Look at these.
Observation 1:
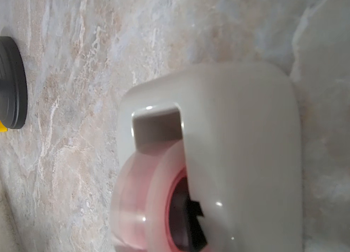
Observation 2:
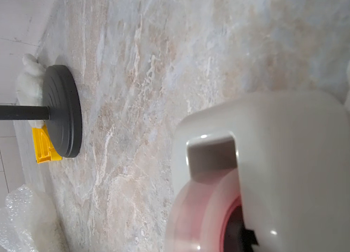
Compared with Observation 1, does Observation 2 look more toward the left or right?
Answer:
Left
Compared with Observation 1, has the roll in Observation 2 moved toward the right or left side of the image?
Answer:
Right
